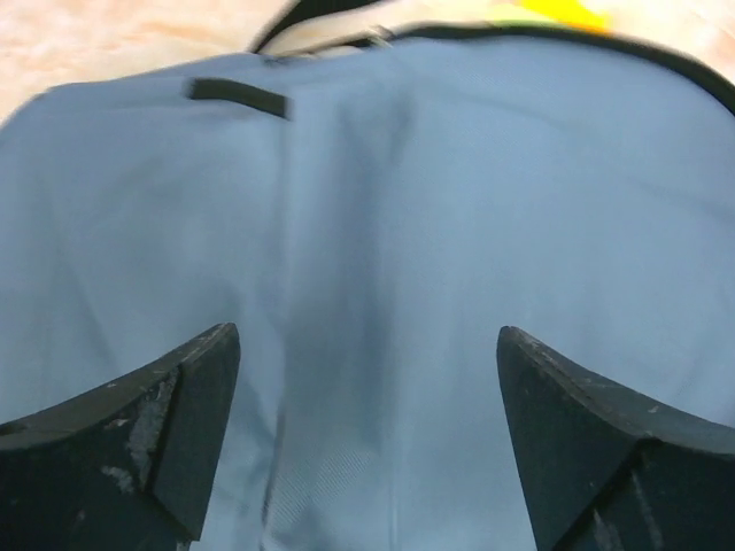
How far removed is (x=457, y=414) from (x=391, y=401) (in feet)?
0.101

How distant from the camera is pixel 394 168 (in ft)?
0.757

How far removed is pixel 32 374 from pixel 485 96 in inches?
9.41

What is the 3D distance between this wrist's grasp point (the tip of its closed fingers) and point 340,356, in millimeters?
73

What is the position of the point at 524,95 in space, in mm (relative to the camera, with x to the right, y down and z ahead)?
(75, -87, 238)

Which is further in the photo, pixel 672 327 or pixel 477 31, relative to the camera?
pixel 477 31

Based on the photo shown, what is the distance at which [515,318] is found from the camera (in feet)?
0.758

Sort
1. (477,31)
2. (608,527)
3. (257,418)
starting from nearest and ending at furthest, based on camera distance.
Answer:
(608,527) → (257,418) → (477,31)

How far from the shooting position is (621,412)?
0.269 ft

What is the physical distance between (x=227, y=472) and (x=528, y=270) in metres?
0.161

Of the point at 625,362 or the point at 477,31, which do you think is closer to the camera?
the point at 625,362

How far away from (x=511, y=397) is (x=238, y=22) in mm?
345

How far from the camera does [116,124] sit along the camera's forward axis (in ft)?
0.756

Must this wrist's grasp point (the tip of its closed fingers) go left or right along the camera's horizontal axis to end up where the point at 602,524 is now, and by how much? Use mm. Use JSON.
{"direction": "right", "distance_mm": 39}

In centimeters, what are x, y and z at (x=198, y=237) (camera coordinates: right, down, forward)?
(-7.7, -1.7, 22.4)

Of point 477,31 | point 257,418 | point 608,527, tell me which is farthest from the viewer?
point 477,31

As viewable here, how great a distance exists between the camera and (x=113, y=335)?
0.705ft

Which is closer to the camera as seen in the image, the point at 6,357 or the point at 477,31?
the point at 6,357

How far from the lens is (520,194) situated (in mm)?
235

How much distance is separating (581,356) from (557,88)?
12.9 cm

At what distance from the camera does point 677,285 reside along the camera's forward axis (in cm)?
22.0

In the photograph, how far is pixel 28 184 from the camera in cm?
23.1

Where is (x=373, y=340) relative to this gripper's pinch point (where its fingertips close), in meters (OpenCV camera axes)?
(0.004, 0.010, 0.074)

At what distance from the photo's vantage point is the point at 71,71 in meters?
0.349

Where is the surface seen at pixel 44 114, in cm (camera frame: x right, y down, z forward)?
(-16.0, -8.0, 24.1)

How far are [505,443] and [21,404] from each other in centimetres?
21.1

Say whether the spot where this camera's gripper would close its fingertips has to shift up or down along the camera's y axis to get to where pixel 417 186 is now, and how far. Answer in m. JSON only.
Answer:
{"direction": "up", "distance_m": 0.061}
